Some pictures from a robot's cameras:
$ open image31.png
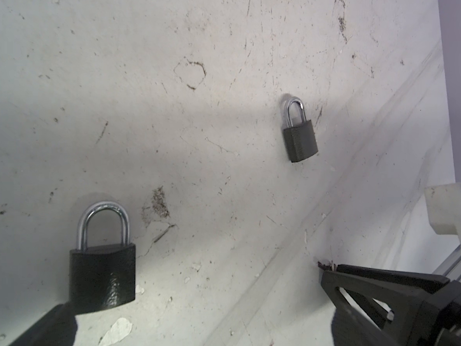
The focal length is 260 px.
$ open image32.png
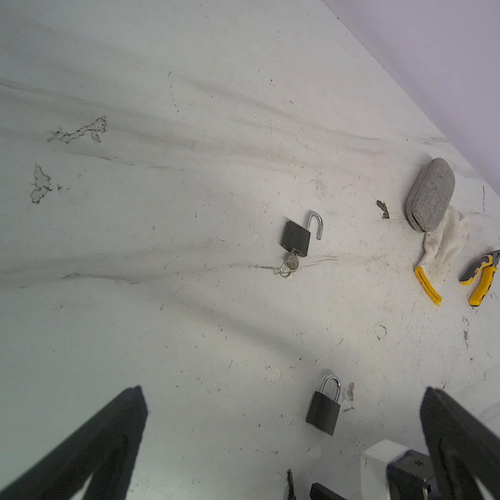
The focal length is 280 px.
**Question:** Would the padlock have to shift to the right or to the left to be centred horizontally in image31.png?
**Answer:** right

